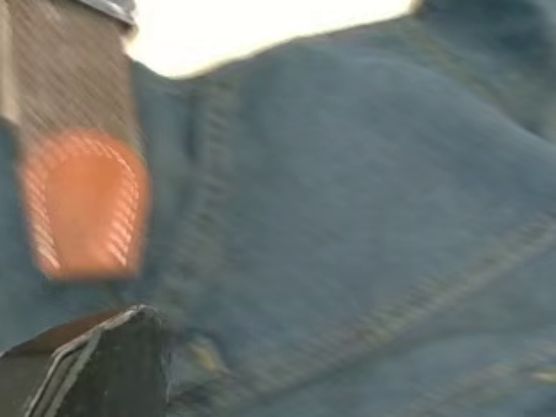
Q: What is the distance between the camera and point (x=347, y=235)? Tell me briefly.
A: Measured from the camera, point (x=347, y=235) is 25cm away.
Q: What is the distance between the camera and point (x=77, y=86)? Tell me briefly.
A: Measured from the camera, point (x=77, y=86) is 21cm away.
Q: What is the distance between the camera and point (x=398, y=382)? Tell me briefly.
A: Measured from the camera, point (x=398, y=382) is 22cm away.
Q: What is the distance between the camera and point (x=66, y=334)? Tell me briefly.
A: Measured from the camera, point (x=66, y=334) is 8cm away.
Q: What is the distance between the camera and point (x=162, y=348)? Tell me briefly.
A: Measured from the camera, point (x=162, y=348) is 10cm away.
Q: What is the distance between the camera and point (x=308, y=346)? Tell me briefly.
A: Measured from the camera, point (x=308, y=346) is 22cm away.
